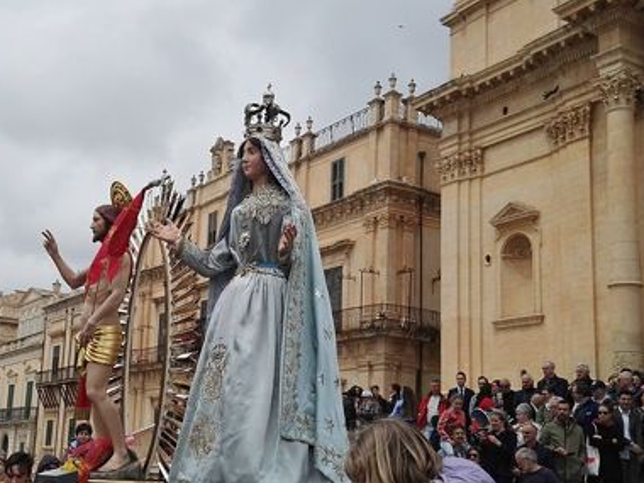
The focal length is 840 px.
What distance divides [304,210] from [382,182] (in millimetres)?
24087

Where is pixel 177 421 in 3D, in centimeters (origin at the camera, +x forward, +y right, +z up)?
(556, -97, -121)

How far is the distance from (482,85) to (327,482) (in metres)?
18.2

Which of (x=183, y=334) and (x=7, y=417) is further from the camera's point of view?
(x=7, y=417)

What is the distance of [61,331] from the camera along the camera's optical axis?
45753mm

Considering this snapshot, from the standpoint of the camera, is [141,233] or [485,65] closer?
[141,233]

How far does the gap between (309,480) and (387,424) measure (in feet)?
6.50

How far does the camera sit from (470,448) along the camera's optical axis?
448 inches

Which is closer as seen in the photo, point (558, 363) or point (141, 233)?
point (141, 233)

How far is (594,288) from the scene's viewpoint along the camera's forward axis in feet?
58.9

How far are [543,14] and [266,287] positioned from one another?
59.0ft

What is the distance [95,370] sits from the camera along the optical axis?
18.7ft

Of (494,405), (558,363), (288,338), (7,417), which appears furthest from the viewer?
(7,417)

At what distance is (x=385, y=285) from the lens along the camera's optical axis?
93.3 ft

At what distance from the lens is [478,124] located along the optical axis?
850 inches

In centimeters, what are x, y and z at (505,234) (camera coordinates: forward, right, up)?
(2057, 430, 13)

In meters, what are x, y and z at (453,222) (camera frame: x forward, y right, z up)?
(21.65, 3.25, 0.44)

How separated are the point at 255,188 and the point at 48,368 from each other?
45.6 meters

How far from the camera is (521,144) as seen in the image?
20.7 m

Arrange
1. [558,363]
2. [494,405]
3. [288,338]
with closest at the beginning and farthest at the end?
[288,338], [494,405], [558,363]

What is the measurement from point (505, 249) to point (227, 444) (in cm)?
1715

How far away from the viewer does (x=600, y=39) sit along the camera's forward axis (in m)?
18.5

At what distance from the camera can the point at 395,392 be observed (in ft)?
55.7
